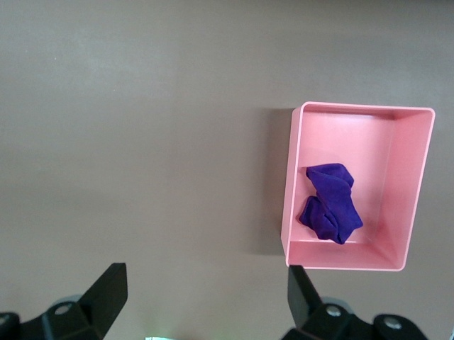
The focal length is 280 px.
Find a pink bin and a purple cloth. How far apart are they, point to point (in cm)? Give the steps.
Pink bin: pixel (380, 142), depth ≈ 58.8 cm
Purple cloth: pixel (330, 214), depth ≈ 56.9 cm
Gap in the image plane ≈ 19.2 cm
Depth gap = 58.8 − 56.9 = 1.9 cm
Straight-line distance = √(gap in the image plane² + depth gap²) = √(19.2² + 1.9²) = 19.3 cm
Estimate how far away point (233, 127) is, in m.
0.58
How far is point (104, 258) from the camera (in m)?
0.63
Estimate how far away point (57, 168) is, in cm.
58.9
